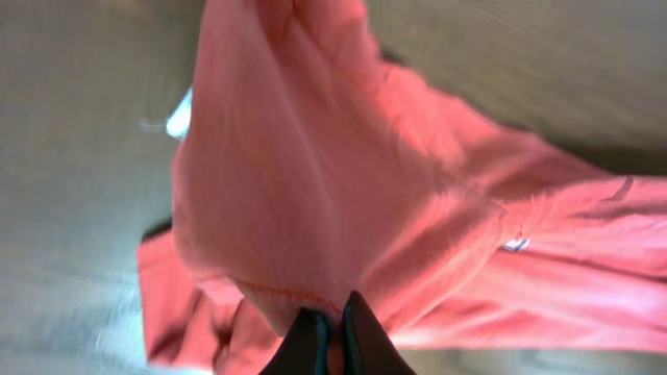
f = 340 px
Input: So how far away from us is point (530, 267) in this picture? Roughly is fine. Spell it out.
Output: twelve inches
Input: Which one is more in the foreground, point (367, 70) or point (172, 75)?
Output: point (172, 75)
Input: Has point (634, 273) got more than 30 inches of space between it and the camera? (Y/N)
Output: N
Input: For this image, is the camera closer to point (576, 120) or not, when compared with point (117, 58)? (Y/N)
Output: N
